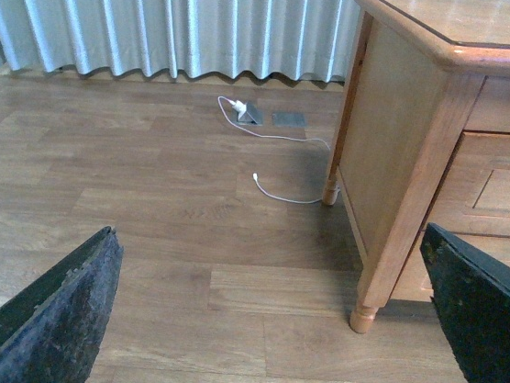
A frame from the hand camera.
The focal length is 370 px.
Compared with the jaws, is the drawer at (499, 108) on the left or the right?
right
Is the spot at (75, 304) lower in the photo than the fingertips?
yes
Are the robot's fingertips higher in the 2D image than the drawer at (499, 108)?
no
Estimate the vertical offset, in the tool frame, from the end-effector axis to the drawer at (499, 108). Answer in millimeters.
70 millimeters down
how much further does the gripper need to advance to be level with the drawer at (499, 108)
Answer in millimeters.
292 millimeters
